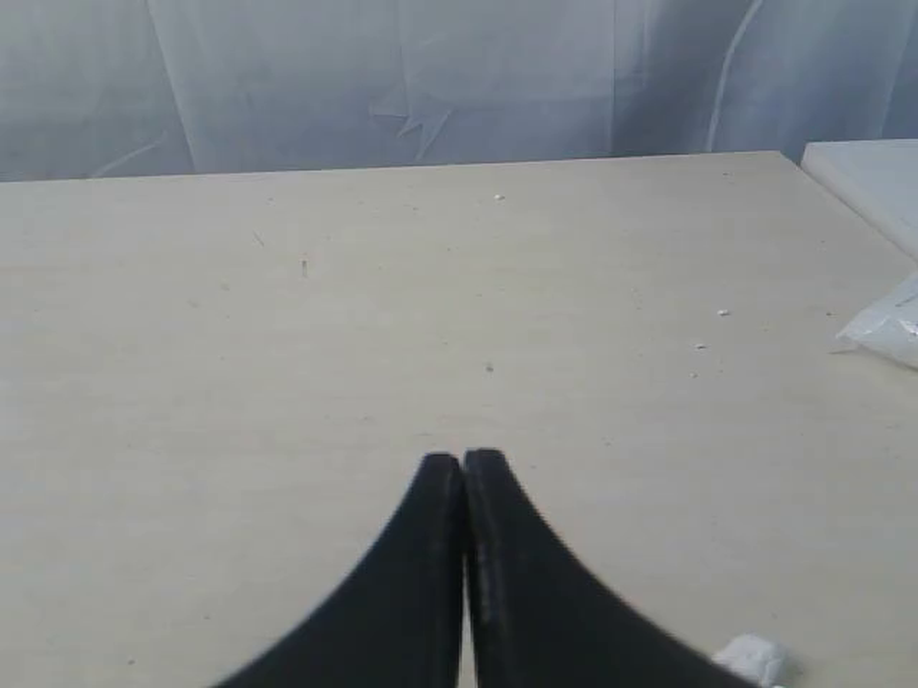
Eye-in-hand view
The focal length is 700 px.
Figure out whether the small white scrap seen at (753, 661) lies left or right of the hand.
right
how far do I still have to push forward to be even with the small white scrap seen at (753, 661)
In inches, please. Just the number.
3.9
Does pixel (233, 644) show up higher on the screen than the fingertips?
no
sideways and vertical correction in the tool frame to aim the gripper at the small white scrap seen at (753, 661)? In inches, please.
right 4.3 / down 5.5
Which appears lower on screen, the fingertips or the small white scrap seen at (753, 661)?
the small white scrap seen at (753, 661)
